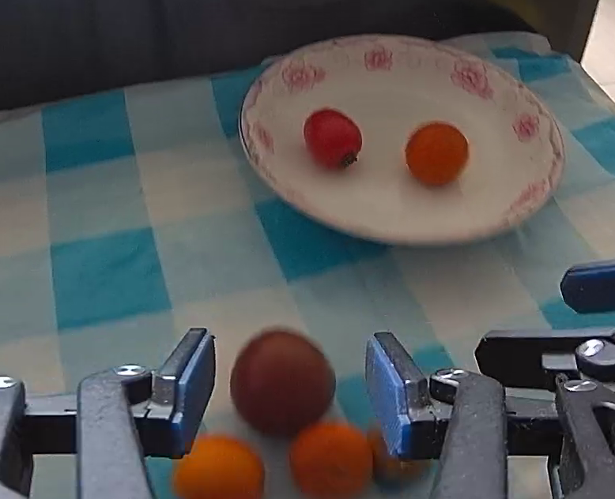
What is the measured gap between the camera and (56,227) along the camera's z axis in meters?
0.284

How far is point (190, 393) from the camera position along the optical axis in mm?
110

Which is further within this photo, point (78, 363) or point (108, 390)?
point (78, 363)

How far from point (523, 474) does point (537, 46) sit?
35.1 centimetres

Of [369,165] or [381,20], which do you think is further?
[381,20]

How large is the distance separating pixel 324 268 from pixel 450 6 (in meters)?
0.237

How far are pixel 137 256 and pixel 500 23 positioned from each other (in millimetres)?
329

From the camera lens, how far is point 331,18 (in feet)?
1.204

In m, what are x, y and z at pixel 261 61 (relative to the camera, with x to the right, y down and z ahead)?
(-0.030, -0.124, 0.374)

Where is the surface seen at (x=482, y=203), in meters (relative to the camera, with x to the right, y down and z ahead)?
(0.092, -0.023, 0.299)

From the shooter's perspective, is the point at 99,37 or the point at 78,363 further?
the point at 99,37

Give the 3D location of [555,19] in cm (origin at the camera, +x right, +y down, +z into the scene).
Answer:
(20.8, -18.7, 43.0)

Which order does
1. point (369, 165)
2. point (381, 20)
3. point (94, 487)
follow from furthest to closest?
point (381, 20) > point (369, 165) > point (94, 487)

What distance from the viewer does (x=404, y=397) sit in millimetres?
106

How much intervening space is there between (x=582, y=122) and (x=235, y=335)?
0.273m

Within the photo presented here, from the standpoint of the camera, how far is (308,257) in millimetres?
284

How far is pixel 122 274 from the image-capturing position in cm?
26.9

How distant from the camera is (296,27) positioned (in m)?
0.363

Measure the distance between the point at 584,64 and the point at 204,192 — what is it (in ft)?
3.182

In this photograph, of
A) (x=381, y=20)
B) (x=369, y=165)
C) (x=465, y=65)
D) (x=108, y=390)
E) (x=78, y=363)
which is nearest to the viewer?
(x=108, y=390)

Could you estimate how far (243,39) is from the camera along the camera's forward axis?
0.358m

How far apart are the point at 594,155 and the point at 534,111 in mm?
60

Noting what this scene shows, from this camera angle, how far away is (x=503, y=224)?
0.261 meters
